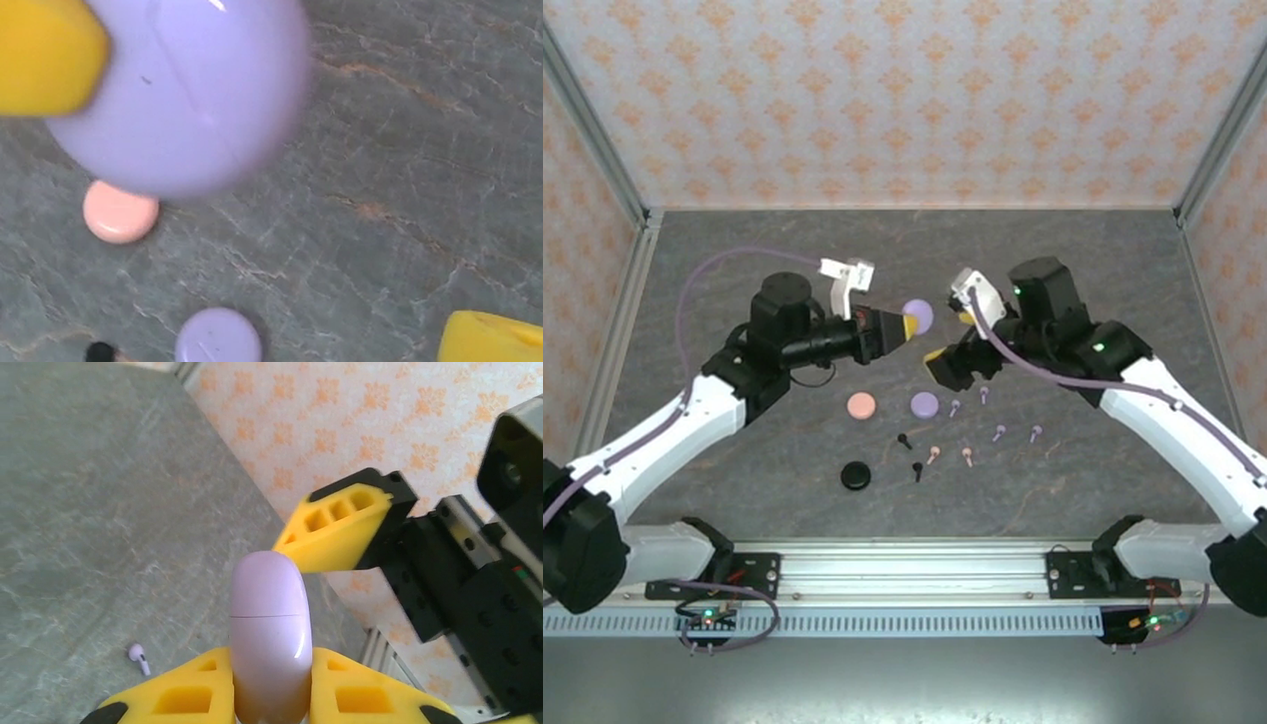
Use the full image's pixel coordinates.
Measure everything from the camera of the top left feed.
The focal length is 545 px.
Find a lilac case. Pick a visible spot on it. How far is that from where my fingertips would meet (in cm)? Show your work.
Where the fingertips would meet: at (193, 337), depth ≈ 9.3 cm
Lilac case: at (218, 351), depth ≈ 30.3 cm
Forward = object depth - fingertip depth = 30.3 - 9.3 = 21.0 cm
Right of the fingertips ≈ 1.5 cm
Down from the fingertips ≈ 8.7 cm
Total distance = sqrt(forward^2 + right^2 + down^2) = sqrt(21.0^2 + 1.5^2 + 8.7^2) = 22.8 cm
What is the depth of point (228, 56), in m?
0.08
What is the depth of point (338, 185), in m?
0.36
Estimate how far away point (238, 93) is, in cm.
8.5
